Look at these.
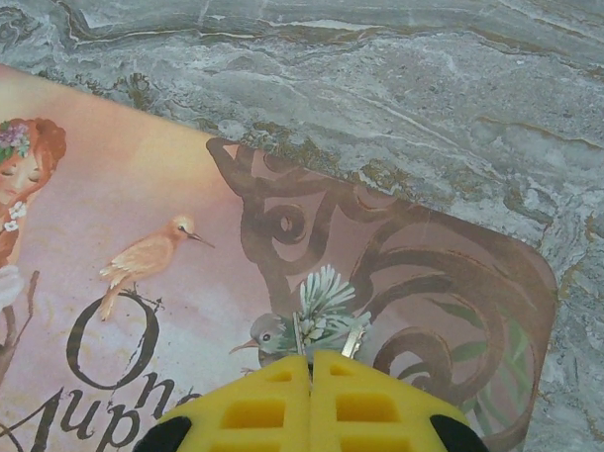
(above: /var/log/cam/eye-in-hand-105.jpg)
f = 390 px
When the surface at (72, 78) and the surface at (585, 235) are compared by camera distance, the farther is the surface at (72, 78).
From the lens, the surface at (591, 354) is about 171 mm away.
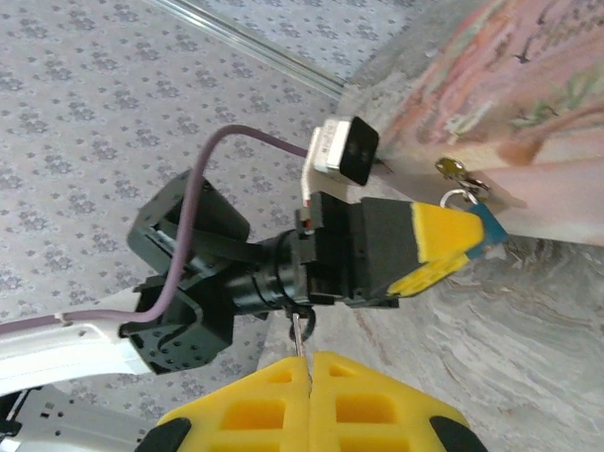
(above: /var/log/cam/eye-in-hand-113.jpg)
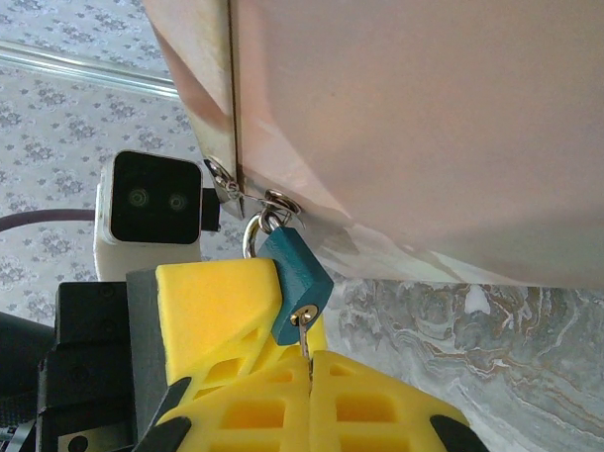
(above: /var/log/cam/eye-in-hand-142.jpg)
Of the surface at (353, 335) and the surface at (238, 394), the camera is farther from the surface at (353, 335).
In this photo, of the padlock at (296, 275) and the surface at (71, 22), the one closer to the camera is the padlock at (296, 275).
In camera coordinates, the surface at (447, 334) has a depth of 244 mm.
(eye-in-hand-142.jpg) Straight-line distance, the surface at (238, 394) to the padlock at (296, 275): 38 mm.
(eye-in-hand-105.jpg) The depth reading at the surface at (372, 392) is 72 mm.
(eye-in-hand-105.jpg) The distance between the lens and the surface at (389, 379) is 76 mm.
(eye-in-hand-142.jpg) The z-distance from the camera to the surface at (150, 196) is 167 mm.
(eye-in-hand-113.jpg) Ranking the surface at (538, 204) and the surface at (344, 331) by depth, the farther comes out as the surface at (344, 331).
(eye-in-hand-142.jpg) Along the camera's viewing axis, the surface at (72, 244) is 700 mm out.
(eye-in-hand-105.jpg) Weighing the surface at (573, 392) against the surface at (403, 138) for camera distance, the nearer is the surface at (573, 392).
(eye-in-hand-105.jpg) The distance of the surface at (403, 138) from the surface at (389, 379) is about 164 mm.
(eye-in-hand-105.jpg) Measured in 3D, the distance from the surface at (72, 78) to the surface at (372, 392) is 274 mm.
